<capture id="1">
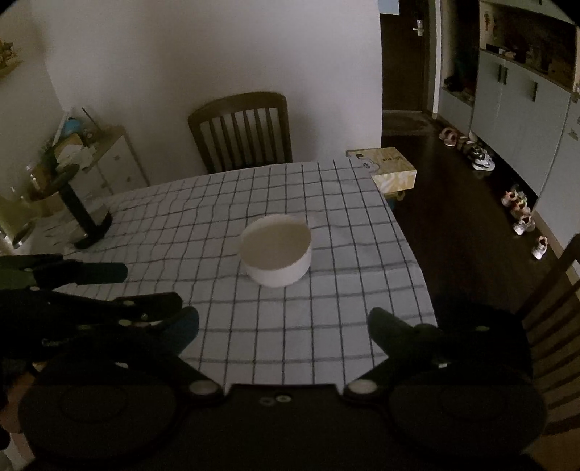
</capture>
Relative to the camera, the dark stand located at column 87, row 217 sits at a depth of 477 mm.
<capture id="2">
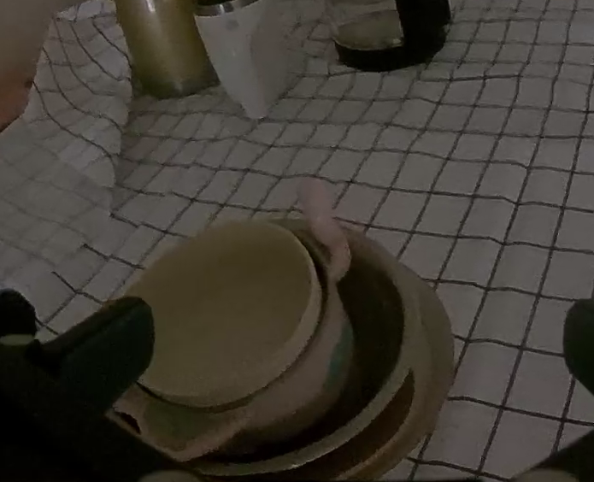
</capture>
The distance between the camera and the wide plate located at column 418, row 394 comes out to 334 mm.
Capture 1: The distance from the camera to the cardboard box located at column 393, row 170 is 1130 mm.
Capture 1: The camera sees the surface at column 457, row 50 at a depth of 1696 mm.
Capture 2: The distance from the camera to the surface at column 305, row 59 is 774 mm.
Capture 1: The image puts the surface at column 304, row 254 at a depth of 372 mm.
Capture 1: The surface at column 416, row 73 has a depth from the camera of 2229 mm.
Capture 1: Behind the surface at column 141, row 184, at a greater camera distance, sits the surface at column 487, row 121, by 278 mm.
